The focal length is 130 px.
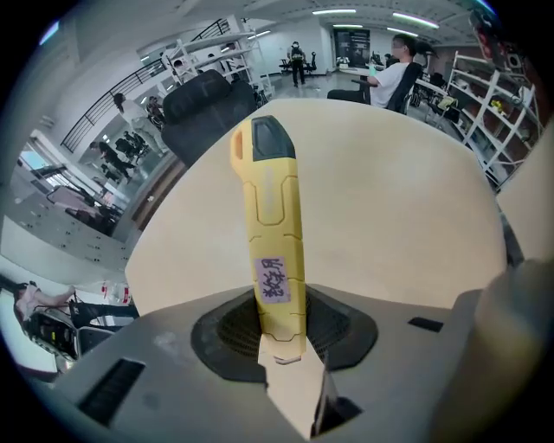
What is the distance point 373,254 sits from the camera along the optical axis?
206 mm

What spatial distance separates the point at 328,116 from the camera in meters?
0.421

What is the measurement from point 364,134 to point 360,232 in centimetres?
35.4

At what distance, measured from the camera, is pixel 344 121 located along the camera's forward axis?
388 millimetres

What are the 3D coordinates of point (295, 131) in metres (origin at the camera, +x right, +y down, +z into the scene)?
(0.057, -0.326, 0.414)

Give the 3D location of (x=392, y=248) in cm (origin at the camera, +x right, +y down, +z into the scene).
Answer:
(21.4, 5.1, 20.1)

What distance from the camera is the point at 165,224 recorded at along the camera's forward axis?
0.367 m

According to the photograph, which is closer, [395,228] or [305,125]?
[395,228]

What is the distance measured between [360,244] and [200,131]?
85.1cm

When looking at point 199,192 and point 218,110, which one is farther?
point 218,110

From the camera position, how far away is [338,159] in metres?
0.317

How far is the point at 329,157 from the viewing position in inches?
12.86

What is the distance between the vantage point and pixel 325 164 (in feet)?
1.040

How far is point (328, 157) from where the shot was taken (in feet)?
1.069

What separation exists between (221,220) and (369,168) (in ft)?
1.322

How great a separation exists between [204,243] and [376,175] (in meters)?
0.463
